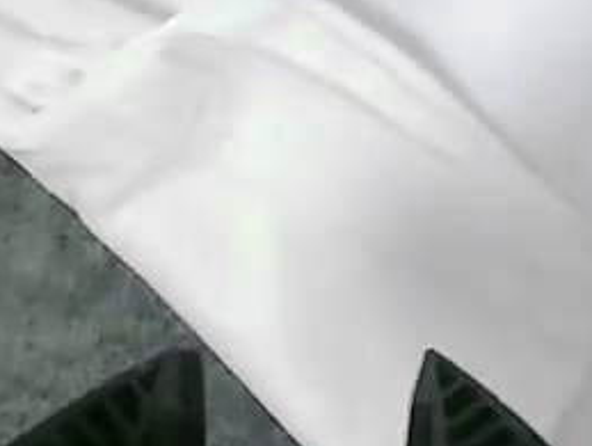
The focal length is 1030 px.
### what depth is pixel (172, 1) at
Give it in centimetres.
19.6 cm

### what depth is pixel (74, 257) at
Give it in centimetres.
20.7 cm

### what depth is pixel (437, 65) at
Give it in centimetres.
20.2 cm

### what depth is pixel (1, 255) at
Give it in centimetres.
20.5 cm

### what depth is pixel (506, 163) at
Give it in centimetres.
20.6 cm

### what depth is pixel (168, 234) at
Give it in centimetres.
20.6 cm

